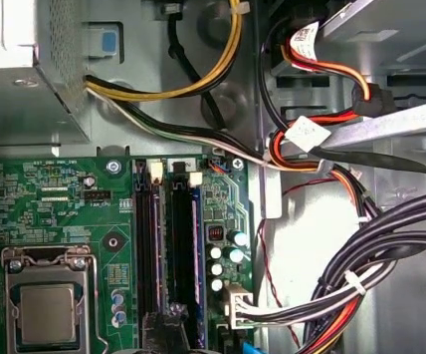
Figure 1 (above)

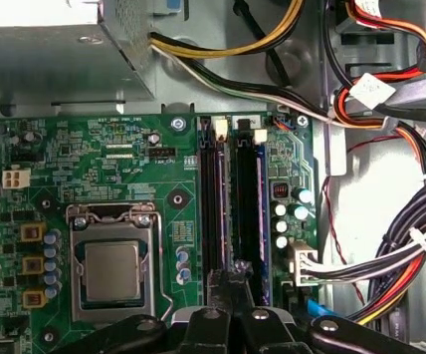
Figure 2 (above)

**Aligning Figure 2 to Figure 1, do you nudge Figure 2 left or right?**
Left

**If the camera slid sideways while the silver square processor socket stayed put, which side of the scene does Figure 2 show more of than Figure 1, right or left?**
Left

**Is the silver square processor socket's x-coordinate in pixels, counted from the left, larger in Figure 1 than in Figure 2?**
No

